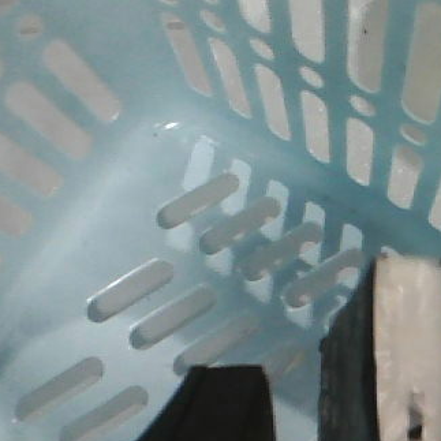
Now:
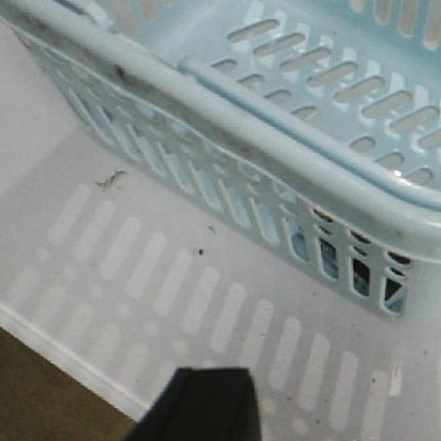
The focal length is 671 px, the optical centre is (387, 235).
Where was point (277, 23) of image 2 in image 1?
[236, 184]
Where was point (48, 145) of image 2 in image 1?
out of view
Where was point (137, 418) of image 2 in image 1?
out of view
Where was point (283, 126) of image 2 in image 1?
out of view
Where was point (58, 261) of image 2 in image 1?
out of view
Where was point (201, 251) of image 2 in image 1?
out of view
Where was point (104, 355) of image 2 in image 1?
out of view
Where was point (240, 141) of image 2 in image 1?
out of view
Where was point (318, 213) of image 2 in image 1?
out of view
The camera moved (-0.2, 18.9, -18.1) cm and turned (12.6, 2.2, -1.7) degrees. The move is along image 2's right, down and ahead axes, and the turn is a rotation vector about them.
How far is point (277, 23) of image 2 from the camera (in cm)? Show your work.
Same point in image 1: (236, 184)
Lens distortion: small
Without the rotation = (236, 184) rotated by (-12.6, -2.2, 1.7) degrees = (207, 328)
Disparity in y = 328 - 23 = 305 px
Pixels from centre = 328 - 235 = 93 px
Depth = (focal length × move down - pixels from centre × move ahead) / disparity = (671 × 18.9 - 93 × (-18.1)) / 305 = (12681.9 - (-1683.3)) / 305 = 14365.2 / 305 = 47.1 cm
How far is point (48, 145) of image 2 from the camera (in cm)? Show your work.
Same point in image 1: out of view, so can't triangulate
Depth by eye ≈ 41.9 cm
